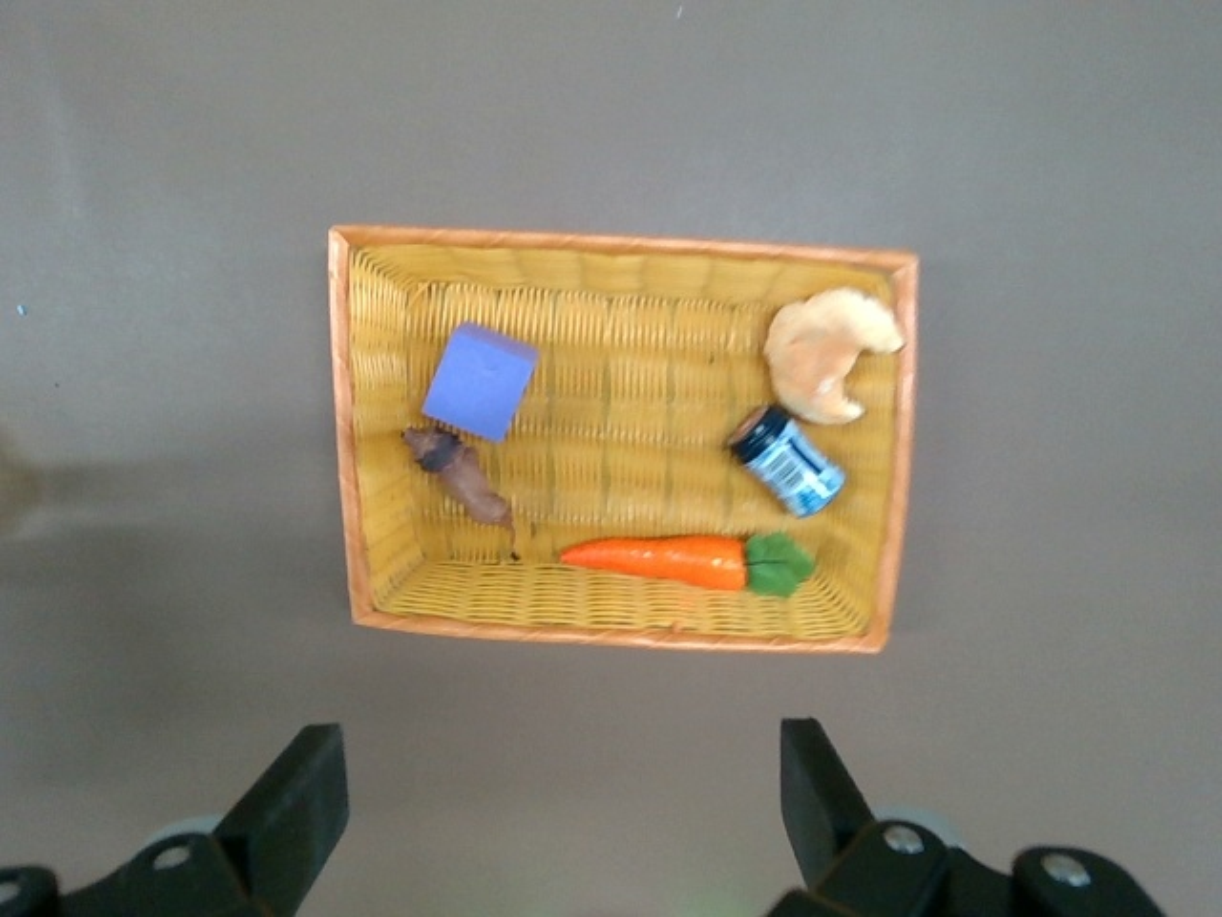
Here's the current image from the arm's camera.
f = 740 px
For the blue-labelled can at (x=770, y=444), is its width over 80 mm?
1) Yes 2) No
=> 2
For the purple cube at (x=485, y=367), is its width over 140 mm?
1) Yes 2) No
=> 2
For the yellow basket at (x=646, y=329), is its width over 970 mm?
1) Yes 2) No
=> 2
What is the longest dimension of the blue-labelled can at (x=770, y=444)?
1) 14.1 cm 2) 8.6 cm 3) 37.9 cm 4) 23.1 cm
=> 2
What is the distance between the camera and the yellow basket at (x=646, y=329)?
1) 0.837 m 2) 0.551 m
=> 2
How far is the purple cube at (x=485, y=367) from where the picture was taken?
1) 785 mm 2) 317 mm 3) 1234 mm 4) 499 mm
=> 4
